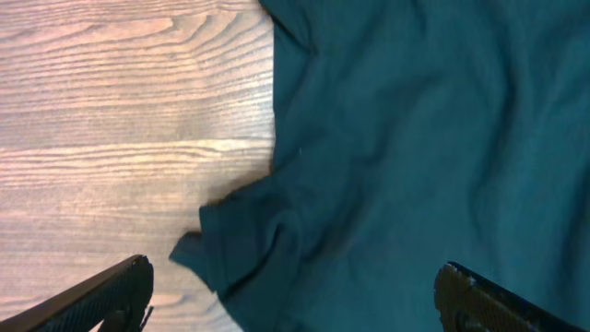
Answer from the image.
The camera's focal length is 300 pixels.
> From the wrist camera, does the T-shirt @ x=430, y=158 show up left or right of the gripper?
Right for the T-shirt @ x=430, y=158.
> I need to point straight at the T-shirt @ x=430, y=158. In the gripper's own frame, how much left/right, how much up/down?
You'd move 130mm right and 47mm down.
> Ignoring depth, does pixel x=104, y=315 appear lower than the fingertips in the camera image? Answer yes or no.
Yes.
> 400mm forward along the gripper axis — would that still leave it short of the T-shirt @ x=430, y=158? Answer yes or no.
No
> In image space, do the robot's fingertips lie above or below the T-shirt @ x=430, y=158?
The robot's fingertips appear below the T-shirt @ x=430, y=158 in the photo.
